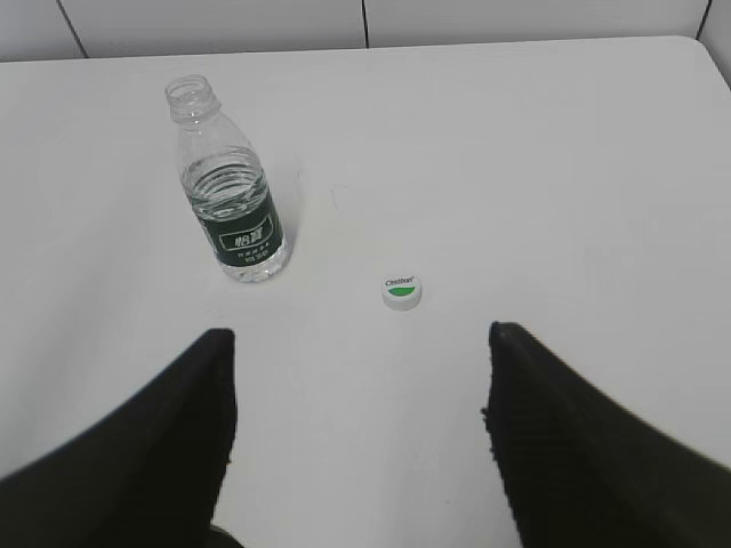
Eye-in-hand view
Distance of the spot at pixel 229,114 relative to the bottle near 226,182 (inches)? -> Approximately 11.0 inches
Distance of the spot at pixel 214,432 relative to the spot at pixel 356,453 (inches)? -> Approximately 10.9 inches
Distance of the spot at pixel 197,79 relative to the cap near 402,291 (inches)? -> Approximately 8.2 inches
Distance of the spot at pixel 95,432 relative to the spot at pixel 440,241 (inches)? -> Approximately 16.4 inches
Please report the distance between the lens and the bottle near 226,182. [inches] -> Approximately 15.5 inches
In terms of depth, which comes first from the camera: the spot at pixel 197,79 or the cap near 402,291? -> The spot at pixel 197,79
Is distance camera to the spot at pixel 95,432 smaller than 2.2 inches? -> Nope
